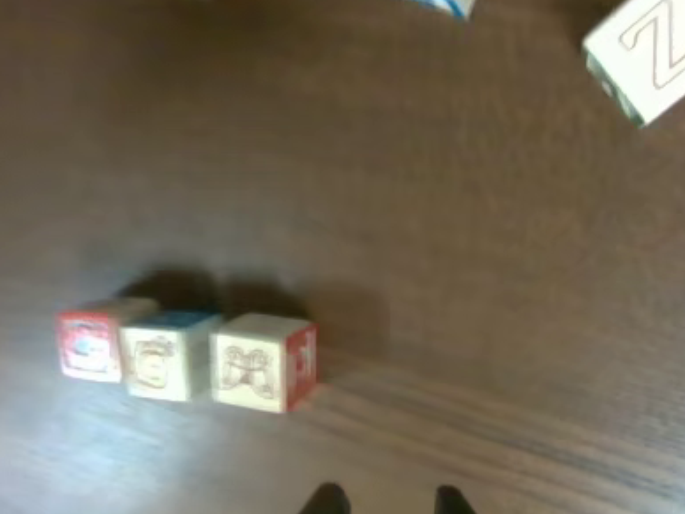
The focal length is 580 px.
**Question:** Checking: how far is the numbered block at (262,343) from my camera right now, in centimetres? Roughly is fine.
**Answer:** The camera is 22 cm from the numbered block at (262,343).

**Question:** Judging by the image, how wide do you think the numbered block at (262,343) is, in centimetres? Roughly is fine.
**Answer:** It measures about 4 cm.

